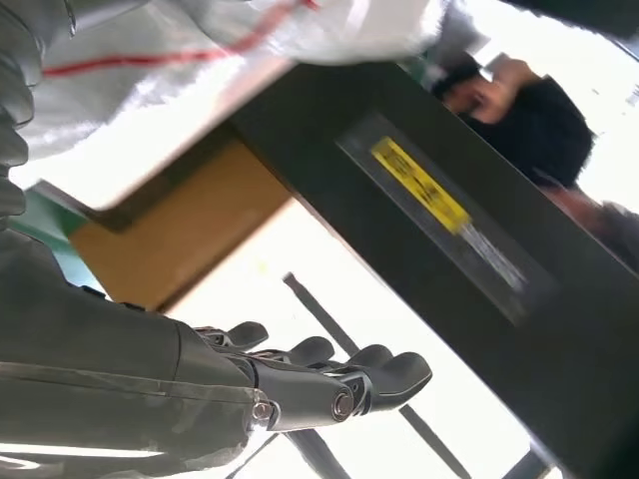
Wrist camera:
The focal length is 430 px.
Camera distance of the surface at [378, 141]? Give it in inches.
The camera is 14.7 in from the surface at [378, 141].

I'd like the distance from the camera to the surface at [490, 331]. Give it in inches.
I'd estimate 12.7 in.

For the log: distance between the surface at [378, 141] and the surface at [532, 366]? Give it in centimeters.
Approximately 21.5 cm.

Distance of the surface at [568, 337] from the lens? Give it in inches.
It's roughly 12.3 in from the lens.

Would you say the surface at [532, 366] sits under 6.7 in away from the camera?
No

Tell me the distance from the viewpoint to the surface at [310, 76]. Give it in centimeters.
Close to 39.9 cm.

